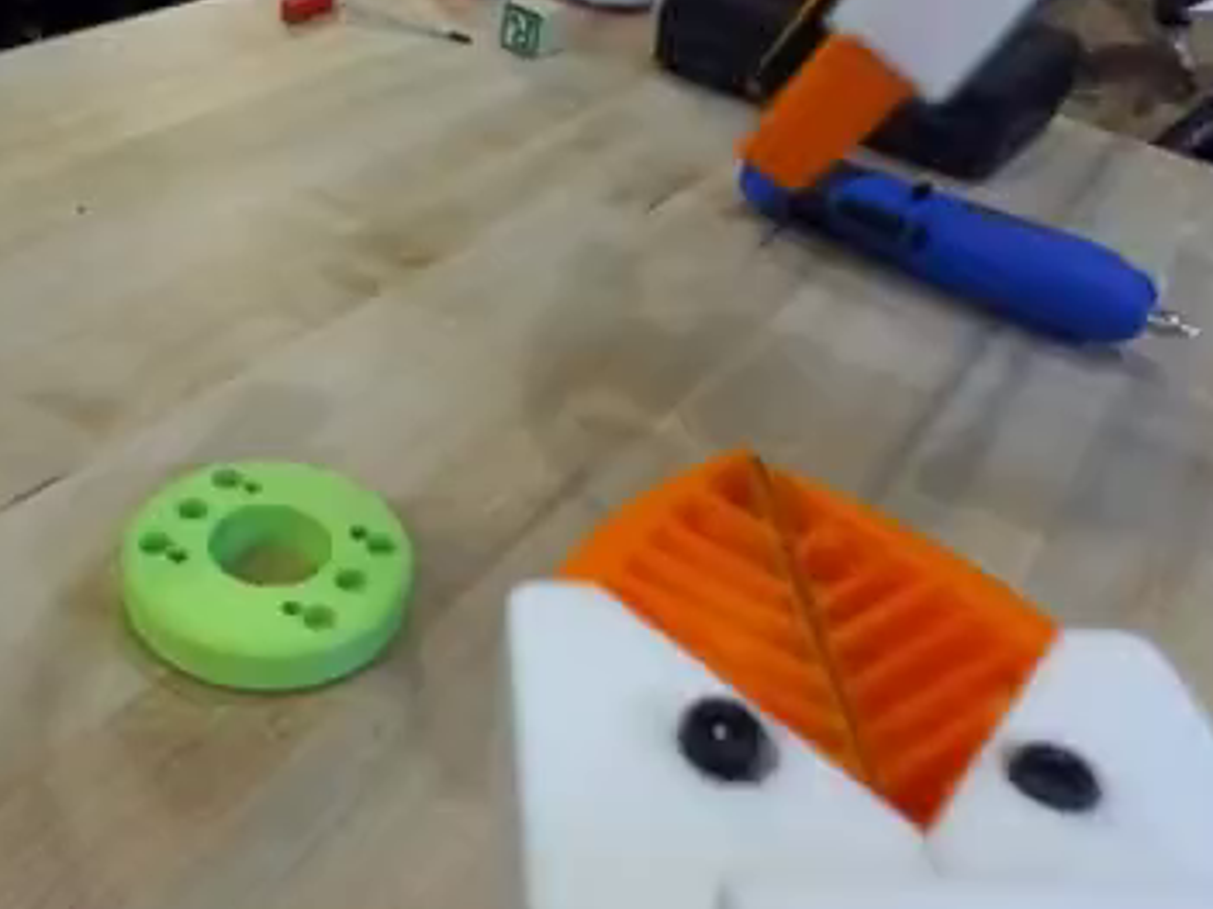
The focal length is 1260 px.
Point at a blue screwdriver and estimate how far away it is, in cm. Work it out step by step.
Pixel: (997, 260)
Endpoints: (955, 295), (984, 210)
Span in the image = sqrt((984 - 955)^2 + (295 - 210)^2) = 90 px
Actual span ≈ 4.2 cm
Distance = focal length * actual span / span in the image = 1260 * 4.2 / 90 = 58.8 cm
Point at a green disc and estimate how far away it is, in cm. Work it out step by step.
Pixel: (267, 565)
Endpoints: (122, 577), (412, 577)
Span in the image = 412 - 122 = 290 px
Actual span ≈ 8.6 cm
Distance = focal length * actual span / span in the image = 1260 * 8.6 / 290 = 37.4 cm
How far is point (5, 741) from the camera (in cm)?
33.9
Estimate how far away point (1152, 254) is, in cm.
70.4
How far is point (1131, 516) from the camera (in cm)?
49.6
